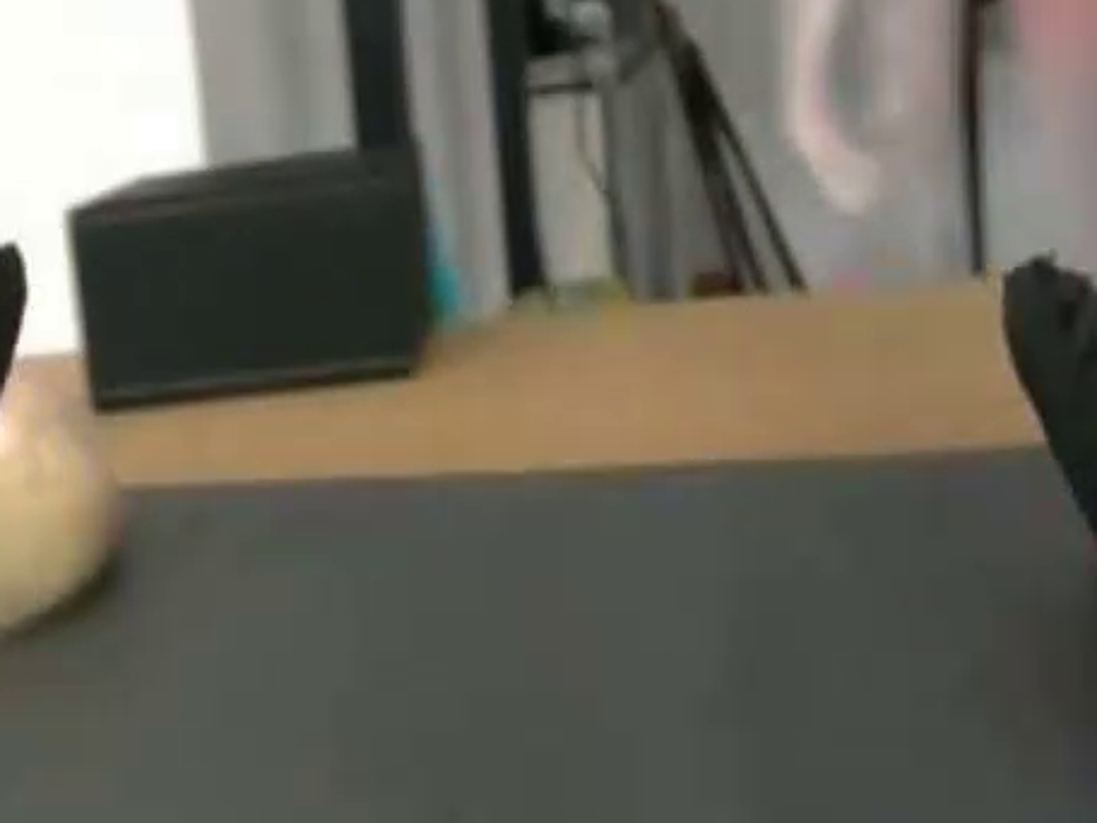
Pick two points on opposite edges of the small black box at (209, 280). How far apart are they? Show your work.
Physical span: about 21.2 cm
Endpoints: (79, 296), (428, 256)
Span in pixels = sqrt((428 - 79)^2 + (296 - 256)^2) = 351 px
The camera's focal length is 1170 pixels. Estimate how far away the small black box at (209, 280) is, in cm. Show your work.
Distance from the camera = focal length * physical span / span in pixels = 1170 * 21.2 / 351 = 70.7 cm
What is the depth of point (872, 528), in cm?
43.1
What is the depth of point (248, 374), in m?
0.71
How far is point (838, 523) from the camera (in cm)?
43.8
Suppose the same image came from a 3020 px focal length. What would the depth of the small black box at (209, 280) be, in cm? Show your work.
Distance from the camera = focal length * physical span / span in pixels = 3020 * 21.2 / 351 = 182.4 cm
